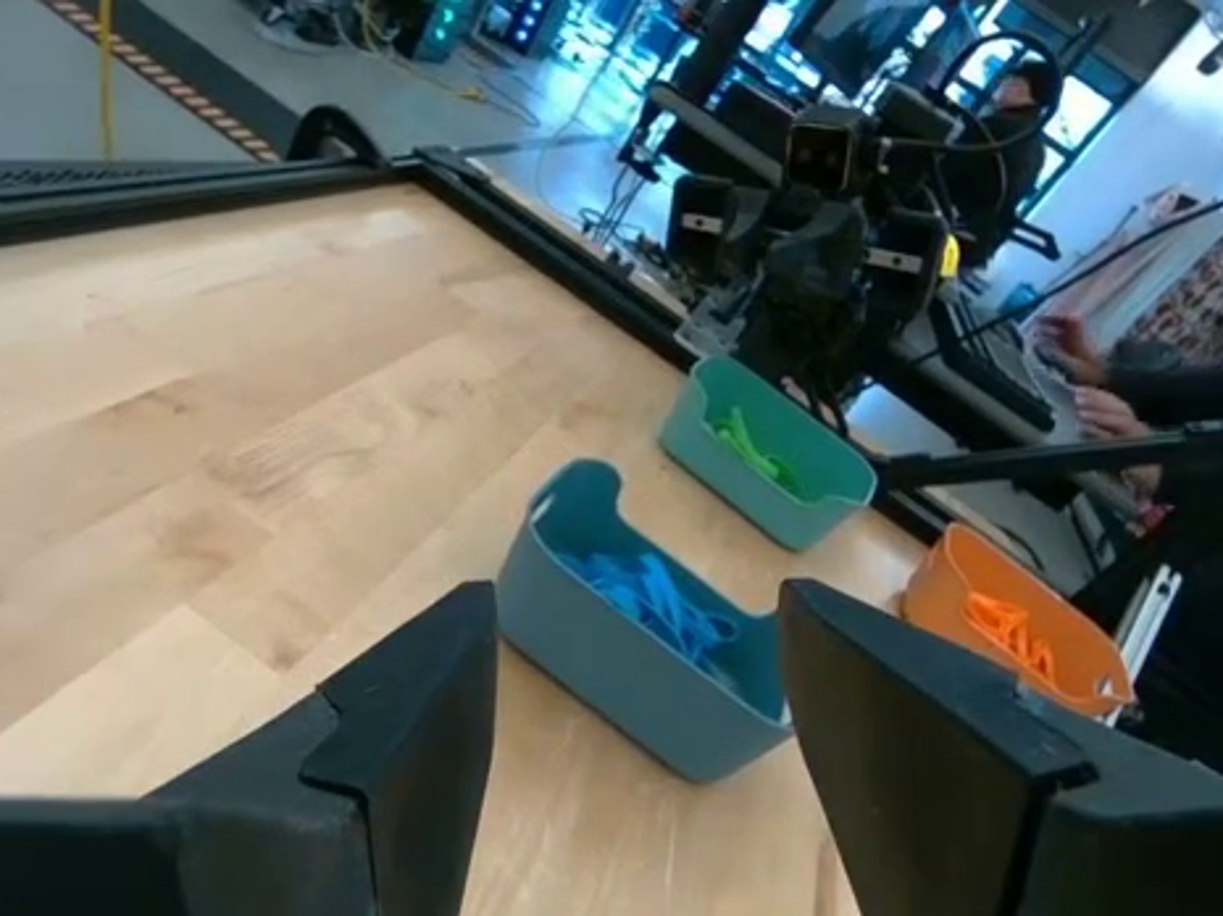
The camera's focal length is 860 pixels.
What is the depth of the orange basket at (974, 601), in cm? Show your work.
Real size ≈ 16.8 cm
Edges: (924, 566), (1127, 677)
Apparent size = √((1127 - 924)² + (677 - 566)²) = 231 px
Distance = focal length · real size / apparent size = 860 · 16.8 / 231 = 62.5 cm
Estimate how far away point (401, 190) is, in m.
0.749
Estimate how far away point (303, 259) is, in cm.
56.3
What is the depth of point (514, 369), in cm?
60.2
